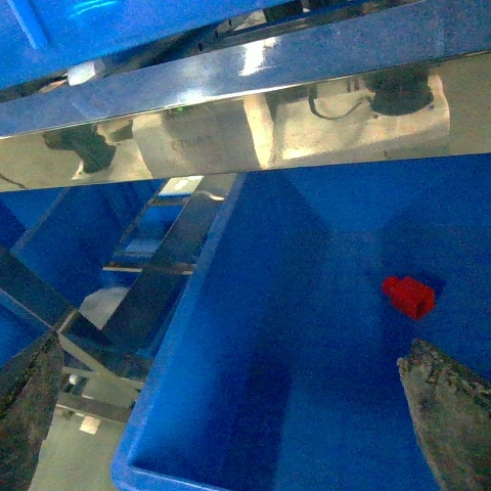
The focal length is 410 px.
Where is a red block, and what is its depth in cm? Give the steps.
Position in the image: (411, 297)
Opposite edges: (399, 310), (416, 280)
Apparent size = √((416 − 399)² + (310 − 280)²) = 34 px
Physical size ≈ 4.2 cm
Distance = focal length × physical size / apparent size = 410 × 4.2 / 34 = 50.6 cm
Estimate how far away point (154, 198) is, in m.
0.98
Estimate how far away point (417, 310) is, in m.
0.49
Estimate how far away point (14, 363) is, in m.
0.08
